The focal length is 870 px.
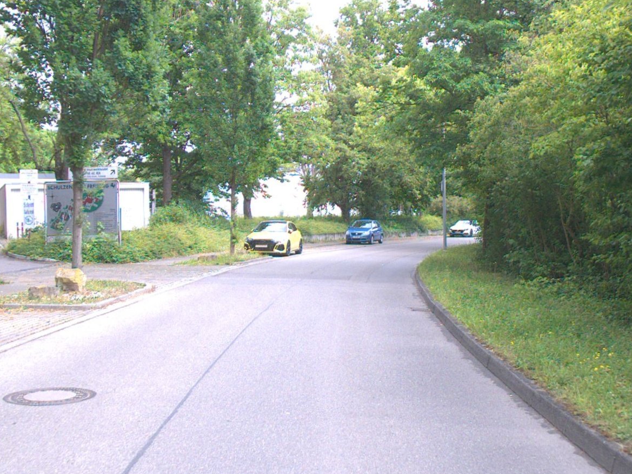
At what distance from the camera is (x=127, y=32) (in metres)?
16.7

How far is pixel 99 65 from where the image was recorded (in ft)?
53.1

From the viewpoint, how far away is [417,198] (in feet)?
249

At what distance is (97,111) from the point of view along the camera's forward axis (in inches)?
665

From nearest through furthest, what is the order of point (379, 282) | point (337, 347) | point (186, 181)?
1. point (337, 347)
2. point (379, 282)
3. point (186, 181)

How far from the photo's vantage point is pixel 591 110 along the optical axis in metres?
11.6

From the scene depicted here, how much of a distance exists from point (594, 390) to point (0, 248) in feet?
107

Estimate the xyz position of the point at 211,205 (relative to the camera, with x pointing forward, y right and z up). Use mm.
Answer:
(52667, -6341, 1843)

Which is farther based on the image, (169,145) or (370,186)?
(370,186)

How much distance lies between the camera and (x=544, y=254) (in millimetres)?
19235

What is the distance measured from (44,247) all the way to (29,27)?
15.4 metres

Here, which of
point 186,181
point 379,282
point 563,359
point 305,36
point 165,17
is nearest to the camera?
point 563,359

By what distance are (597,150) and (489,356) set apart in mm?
3095

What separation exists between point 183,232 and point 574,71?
27082mm

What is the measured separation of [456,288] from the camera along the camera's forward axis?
56.8 feet

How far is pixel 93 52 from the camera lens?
16045 mm

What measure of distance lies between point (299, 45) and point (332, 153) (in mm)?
7082

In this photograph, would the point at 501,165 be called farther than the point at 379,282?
No

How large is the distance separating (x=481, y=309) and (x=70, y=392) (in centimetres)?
661

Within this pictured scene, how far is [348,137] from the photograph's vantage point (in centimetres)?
5903

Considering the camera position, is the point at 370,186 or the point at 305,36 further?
the point at 370,186

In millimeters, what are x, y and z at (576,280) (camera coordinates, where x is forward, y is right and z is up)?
(16451, 4900, -787)

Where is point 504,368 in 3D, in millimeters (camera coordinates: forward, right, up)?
(8941, 1923, -1278)
